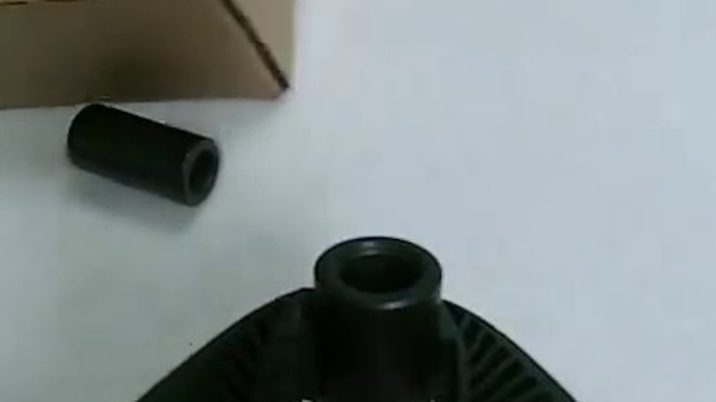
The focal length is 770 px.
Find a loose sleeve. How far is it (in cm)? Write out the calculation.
Location: (146, 155)
Edge pixels: (69, 129), (217, 178)
Span in the image = sqrt((217 - 69)^2 + (178 - 129)^2) = 156 px
Actual span ≈ 3.9 cm
Depth = focal length * actual span / span in the image = 770 * 3.9 / 156 = 19.2 cm
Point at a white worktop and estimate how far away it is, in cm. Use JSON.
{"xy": [660, 54], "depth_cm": 18.9}
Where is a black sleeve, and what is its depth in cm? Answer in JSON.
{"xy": [380, 365], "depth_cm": 12.2}
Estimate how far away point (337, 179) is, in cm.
19.3
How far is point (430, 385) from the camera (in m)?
0.129
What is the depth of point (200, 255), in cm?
19.2
